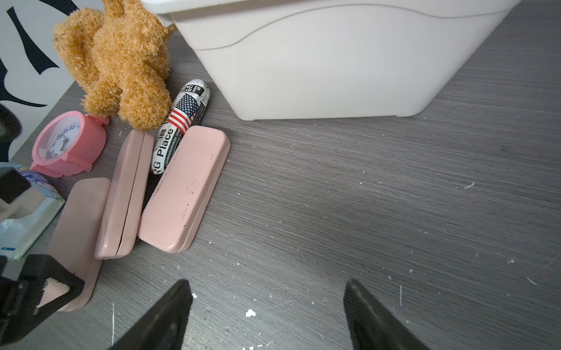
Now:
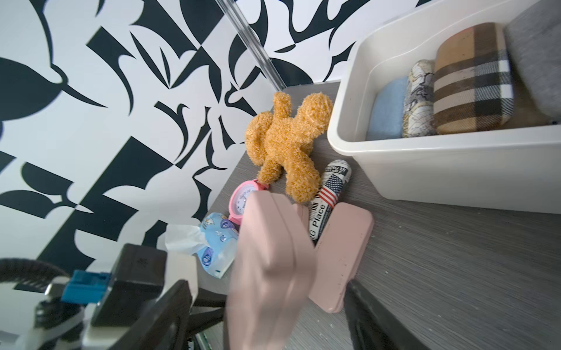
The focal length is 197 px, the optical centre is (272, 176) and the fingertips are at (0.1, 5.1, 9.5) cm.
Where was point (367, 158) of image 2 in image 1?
[197, 33]
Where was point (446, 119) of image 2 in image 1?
out of view
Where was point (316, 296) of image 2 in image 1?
[153, 237]
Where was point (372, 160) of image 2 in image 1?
[206, 40]
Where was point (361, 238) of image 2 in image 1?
[212, 160]
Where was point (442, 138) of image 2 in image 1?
out of view
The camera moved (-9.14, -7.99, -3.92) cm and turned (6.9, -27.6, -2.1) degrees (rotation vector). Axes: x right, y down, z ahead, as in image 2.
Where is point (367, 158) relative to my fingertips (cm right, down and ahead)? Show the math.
Match in image 1: (197, 33)
Lens distortion: small
Corrected for the turn = (197, 33) rotated by (-6.9, 27.6, 2.1) degrees = (301, 72)
Parallax in y = 72 - 158 = -86 px
Pixels from centre = 72 - 176 = -104 px
Depth = (focal length · move down - pixels from centre · move ahead) / parallax = (197 · (-7.99) - (-104) · (-3.92)) / (-86) = (-1574.03 - 407.68) / (-86) = -1981.71 / (-86) = 23.0 cm
Right of the camera ≈ 11.2 cm
Down from the camera ≈ -1.9 cm
From the fingertips = (right, down, depth) - fingertips = (11.2, -1.9, 23.0) - (0.1, 5.1, 9.5) = (11.1, -7.0, 13.5) cm
Between the fingers? no
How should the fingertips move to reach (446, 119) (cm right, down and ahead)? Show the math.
Match in image 1: out of view, so can't triangulate
Estimated depth ≈ 21.7 cm
Right of the camera ≈ 19.3 cm
Down from the camera ≈ -5.9 cm
From the fingertips = (right, down, depth) - fingertips = (19.3, -5.9, 21.7) - (0.1, 5.1, 9.5) = (19.2, -11.0, 12.2) cm
Between the fingers? no
